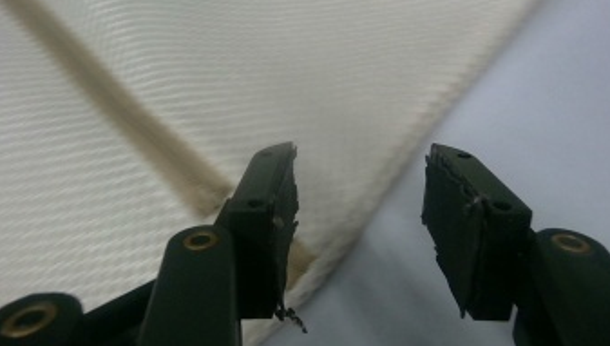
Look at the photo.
<question>How far does the camera sit from the spot at (324, 104)?
[A] 62 millimetres
[B] 39 millimetres
[C] 99 millimetres
[D] 158 millimetres</question>
<answer>[D] 158 millimetres</answer>
<question>Say the depth of the spot at (20, 15).
[A] 189 millimetres
[B] 124 millimetres</question>
<answer>[A] 189 millimetres</answer>
<question>Of the spot at (388, 297) and the spot at (57, 49), is the latter farther from the camera?
[A] Yes
[B] No</question>
<answer>[A] Yes</answer>
<question>Depth of the spot at (333, 145) from the viewer?
[A] 90 millimetres
[B] 54 millimetres
[C] 33 millimetres
[D] 149 millimetres</question>
<answer>[D] 149 millimetres</answer>
<question>what depth is the spot at (569, 153) at
[A] 95 millimetres
[B] 143 millimetres</question>
<answer>[B] 143 millimetres</answer>
<question>What's the distance to the spot at (361, 129) from the camera position?
[A] 72 millimetres
[B] 152 millimetres
[C] 16 millimetres
[D] 34 millimetres</question>
<answer>[B] 152 millimetres</answer>
